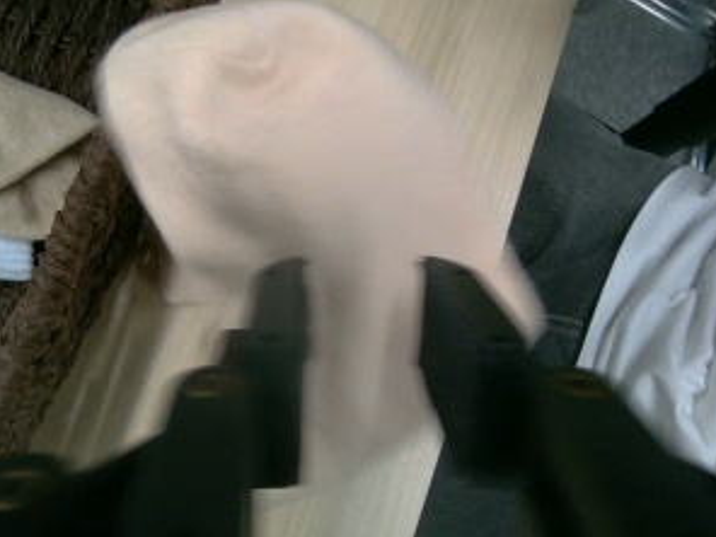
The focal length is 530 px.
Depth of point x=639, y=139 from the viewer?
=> About 0.546 m
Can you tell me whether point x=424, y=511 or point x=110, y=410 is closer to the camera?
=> Point x=110, y=410
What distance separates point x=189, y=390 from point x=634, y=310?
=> About 0.348 m
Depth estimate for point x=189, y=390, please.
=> About 0.068 m
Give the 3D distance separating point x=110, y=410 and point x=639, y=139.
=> About 0.542 m
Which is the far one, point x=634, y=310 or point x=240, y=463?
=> Point x=634, y=310
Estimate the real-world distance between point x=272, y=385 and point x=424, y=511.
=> About 0.302 m
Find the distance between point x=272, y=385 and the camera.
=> About 0.076 m
